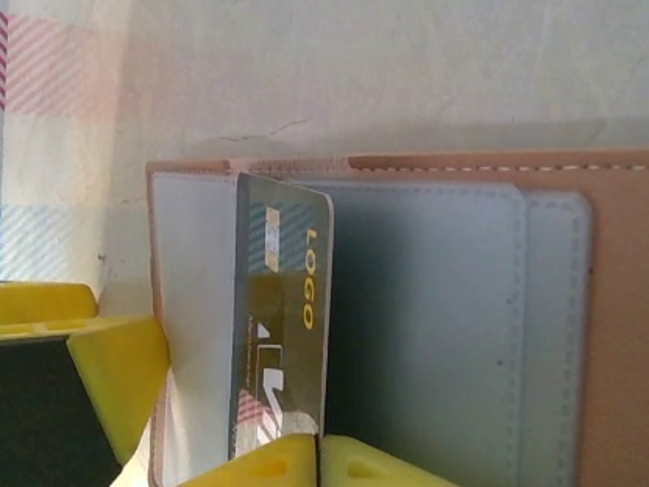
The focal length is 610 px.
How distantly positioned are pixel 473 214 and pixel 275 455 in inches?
1.69

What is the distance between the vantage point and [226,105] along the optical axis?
6.13 inches

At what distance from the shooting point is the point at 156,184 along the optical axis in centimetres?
18.8

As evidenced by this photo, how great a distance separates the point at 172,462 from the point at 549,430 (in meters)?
0.135

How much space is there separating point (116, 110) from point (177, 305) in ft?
0.328

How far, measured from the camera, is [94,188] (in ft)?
0.861

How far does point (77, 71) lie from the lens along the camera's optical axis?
0.287 m

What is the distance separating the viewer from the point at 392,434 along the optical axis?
10.0 cm

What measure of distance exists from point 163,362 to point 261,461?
0.099 meters

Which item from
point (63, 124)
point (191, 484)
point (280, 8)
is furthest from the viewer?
point (63, 124)

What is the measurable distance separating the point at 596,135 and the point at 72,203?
0.271m

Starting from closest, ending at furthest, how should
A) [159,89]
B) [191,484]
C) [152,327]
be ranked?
[191,484] → [152,327] → [159,89]

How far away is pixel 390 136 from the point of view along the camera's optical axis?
0.104 m

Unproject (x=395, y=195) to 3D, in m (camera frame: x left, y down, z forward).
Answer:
(-0.011, -0.008, 0.100)

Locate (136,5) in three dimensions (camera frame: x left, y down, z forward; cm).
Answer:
(6.7, -8.5, 21.6)

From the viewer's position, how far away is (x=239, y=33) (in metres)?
0.150

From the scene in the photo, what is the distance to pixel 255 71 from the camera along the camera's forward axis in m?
0.143

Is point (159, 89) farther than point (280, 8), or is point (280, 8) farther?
point (159, 89)

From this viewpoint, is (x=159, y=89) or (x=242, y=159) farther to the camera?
(x=159, y=89)

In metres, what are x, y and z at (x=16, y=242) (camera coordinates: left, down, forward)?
(0.226, -0.001, 0.441)

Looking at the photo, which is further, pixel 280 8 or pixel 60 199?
pixel 60 199

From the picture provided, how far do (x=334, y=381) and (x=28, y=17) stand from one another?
15.51 inches

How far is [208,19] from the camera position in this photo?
165 mm
